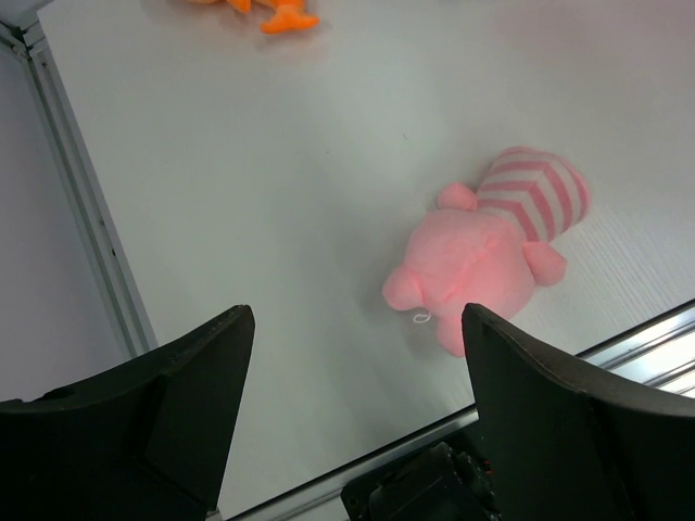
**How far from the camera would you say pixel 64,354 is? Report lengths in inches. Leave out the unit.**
17.6

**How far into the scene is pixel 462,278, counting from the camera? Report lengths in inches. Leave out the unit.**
13.5

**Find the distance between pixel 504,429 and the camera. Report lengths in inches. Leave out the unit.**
4.1

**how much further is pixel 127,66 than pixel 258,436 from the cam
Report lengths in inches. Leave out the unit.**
4.1

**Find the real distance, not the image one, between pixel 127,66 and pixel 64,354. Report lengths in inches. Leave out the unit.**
14.3

